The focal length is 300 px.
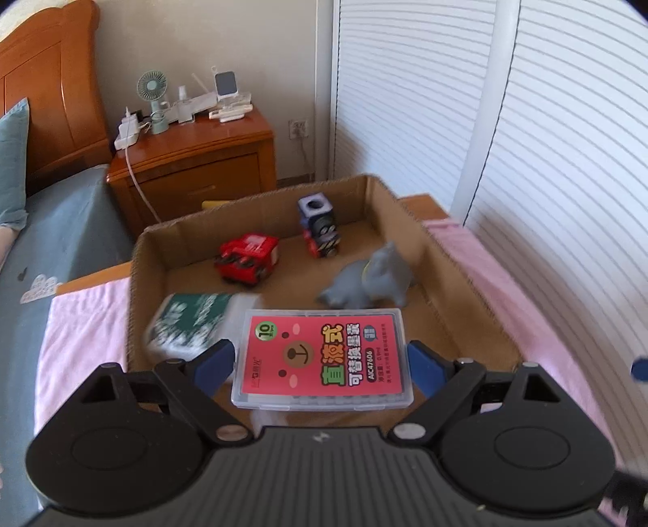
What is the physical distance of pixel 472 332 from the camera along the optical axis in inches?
8.12

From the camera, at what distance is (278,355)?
0.468 ft

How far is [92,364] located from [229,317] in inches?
7.10

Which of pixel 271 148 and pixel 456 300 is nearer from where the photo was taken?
pixel 456 300

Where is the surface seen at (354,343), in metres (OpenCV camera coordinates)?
(0.017, 0.035, 0.147)

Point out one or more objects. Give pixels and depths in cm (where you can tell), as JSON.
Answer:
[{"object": "blue toy train", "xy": [319, 227], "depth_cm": 28.1}, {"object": "clear plastic case", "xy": [323, 359]}, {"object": "red toy truck", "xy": [248, 260], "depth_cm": 26.8}, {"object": "grey toy animal", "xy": [371, 282], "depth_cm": 21.8}, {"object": "pink cloth", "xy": [81, 328], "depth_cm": 25.4}, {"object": "cardboard box", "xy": [454, 280], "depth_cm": 21.9}]

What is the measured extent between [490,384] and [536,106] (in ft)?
1.58

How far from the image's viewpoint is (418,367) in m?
0.13

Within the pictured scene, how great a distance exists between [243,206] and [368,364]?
0.673 ft

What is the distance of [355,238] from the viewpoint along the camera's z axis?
0.33 metres

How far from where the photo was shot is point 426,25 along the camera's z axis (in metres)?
0.48

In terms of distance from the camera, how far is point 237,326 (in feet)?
0.63

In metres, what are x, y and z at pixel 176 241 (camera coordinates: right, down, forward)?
(-0.143, -0.030, 0.277)

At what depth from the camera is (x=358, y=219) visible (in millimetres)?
346

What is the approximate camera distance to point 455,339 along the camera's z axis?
231mm

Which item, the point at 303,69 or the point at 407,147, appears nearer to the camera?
the point at 407,147

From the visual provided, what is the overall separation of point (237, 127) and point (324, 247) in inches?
24.80

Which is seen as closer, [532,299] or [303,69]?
[532,299]
